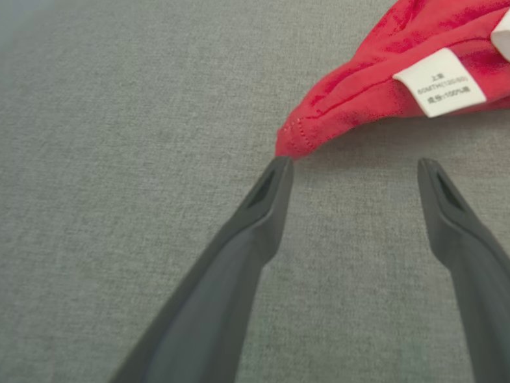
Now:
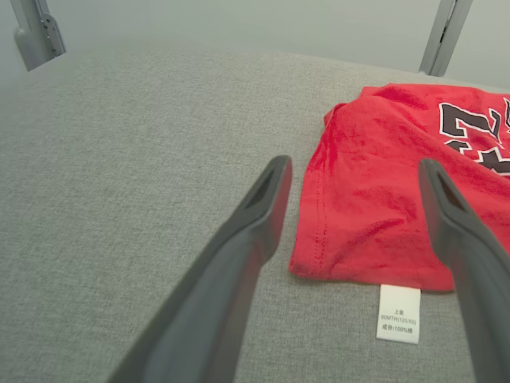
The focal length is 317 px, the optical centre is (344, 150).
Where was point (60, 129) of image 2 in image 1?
[93, 58]
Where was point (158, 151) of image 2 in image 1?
[218, 77]
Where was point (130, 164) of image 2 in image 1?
[186, 97]
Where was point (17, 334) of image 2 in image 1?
[76, 342]
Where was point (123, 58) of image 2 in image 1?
out of view
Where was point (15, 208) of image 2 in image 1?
[52, 166]
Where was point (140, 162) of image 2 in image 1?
[198, 93]
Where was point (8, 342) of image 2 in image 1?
[66, 353]
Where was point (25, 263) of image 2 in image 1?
[73, 241]
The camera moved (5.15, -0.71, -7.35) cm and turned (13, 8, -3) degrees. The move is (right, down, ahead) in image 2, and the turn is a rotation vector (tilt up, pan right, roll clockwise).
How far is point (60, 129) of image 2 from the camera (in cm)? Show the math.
Same point in image 1: (93, 58)
Lens distortion: too large to triangulate
Estimated depth ≈ 26.3 cm
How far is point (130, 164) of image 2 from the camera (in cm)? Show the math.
Same point in image 1: (186, 97)
Lens distortion: small
Without the rotation = (186, 97) rotated by (-13, -8, 3) degrees = (131, 158)
Shift in y = 158 - 164 = -6 px, too small to triangulate
Estimated depth ≈ 24.2 cm
